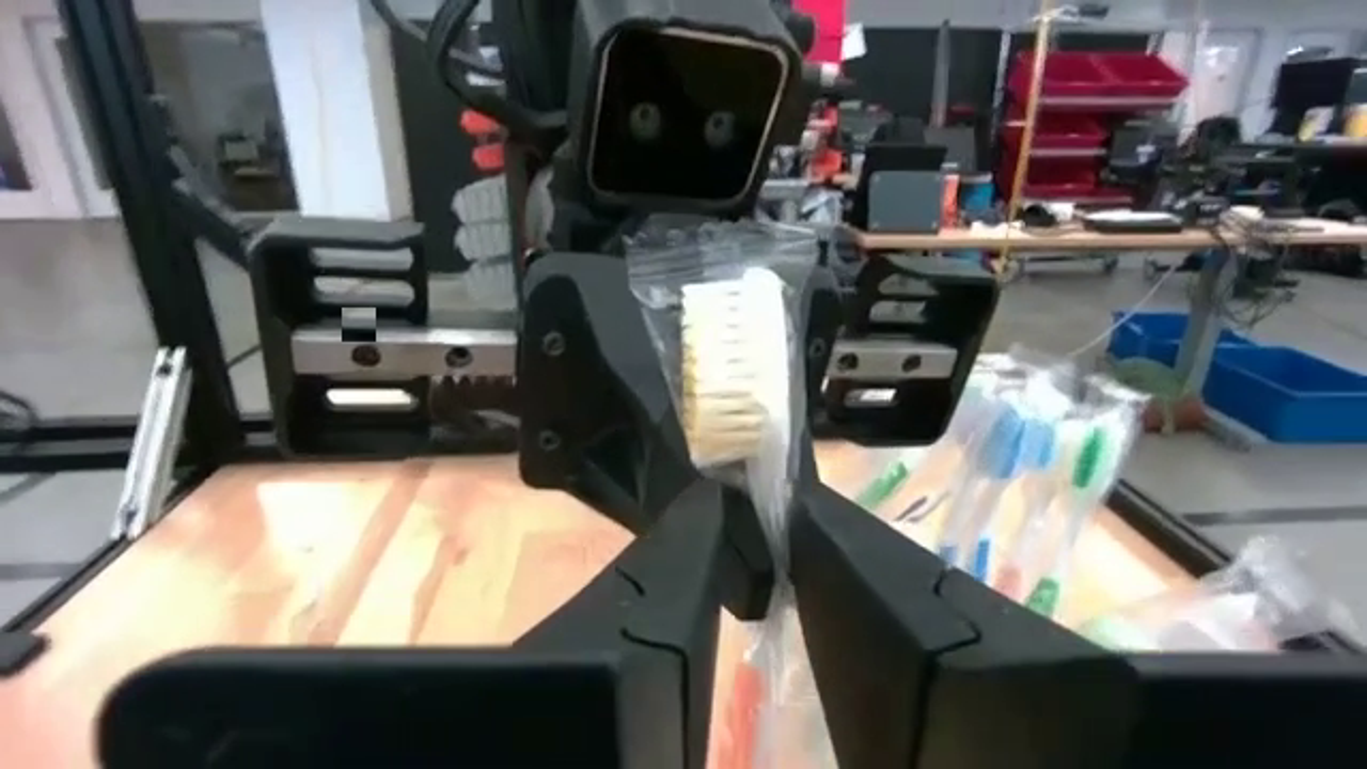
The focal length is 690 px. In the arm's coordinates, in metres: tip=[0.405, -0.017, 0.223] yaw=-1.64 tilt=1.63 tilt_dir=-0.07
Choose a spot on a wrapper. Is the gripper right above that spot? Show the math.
Wrapper: pixel (774, 513)
Spot straight below the gripper: (753, 514)
Offset right in the image ≈ 0.003 m
Offset up in the image ≈ -0.001 m
Image right, in the arm's axes = (cos(yaw), sin(yaw)) = (cos(-1.64), sin(-1.64)) = (-0.069, -0.998)
Image up, in the arm's axes = (-sin(yaw), cos(yaw)) = (0.998, -0.069)
Move = offset right × image right + offset up × image up = 0.003 × (-0.069, -0.998) + (-0.001) × (0.998, -0.069) = (-0.001, -0.003) m
Goal = tip + move = (0.405, -0.017) + (-0.001, -0.003) = (0.404, -0.020) m
Distance to move = √((-0.001)² + (-0.003)²) = 0.003 m
Lined up (within 0.02 m)? 0.003 < 0.02, so yes
